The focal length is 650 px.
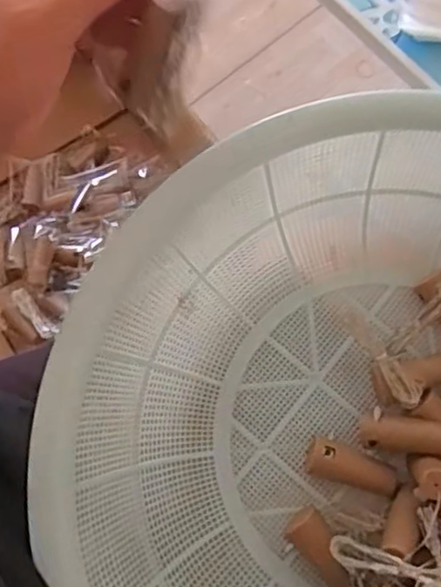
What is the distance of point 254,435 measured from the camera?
0.387m

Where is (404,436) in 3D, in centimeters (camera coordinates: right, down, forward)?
(10.1, 7.8, 35.5)

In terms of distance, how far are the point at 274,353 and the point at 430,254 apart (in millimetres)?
112

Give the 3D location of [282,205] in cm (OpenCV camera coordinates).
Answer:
(3.5, -4.9, 35.4)

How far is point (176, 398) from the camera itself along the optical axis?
378 mm

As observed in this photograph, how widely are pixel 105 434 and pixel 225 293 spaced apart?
0.340ft

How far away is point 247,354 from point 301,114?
0.155 metres

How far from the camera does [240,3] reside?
1010 mm

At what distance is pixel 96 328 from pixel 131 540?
0.109 metres

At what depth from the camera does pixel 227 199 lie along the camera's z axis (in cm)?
32.1

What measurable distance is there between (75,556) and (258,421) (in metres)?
0.134

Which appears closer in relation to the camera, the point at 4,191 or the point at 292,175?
the point at 292,175

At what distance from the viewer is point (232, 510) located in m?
0.383

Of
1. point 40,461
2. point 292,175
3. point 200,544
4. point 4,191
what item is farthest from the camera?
point 4,191

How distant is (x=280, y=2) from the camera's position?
1004mm

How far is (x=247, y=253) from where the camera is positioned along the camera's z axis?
370 millimetres

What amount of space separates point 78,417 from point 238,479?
12.4 centimetres

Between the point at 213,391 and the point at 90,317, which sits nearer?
the point at 90,317

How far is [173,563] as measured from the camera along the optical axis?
1.154 ft

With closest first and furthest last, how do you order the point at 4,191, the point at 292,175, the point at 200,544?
the point at 292,175 < the point at 200,544 < the point at 4,191

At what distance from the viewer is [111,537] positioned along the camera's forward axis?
0.315 metres

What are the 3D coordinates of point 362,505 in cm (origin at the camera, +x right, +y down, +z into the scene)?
(8.2, 12.1, 37.7)

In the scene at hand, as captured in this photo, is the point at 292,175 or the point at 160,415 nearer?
the point at 292,175
